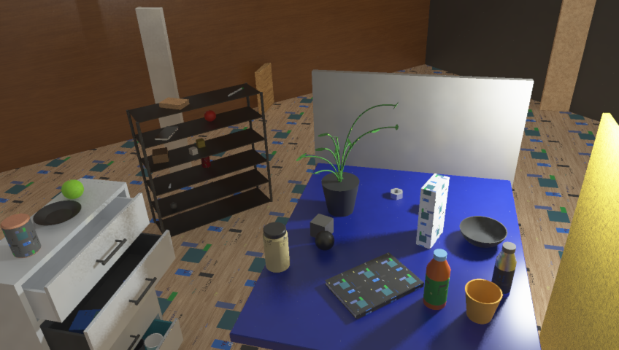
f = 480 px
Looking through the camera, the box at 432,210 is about 4.3 ft away.
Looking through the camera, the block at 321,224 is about 4.6 ft away.
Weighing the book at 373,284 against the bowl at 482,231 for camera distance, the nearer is the book.
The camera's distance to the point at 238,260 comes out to 8.3 ft.
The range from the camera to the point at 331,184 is 4.9 ft.
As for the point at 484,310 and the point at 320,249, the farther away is the point at 320,249.
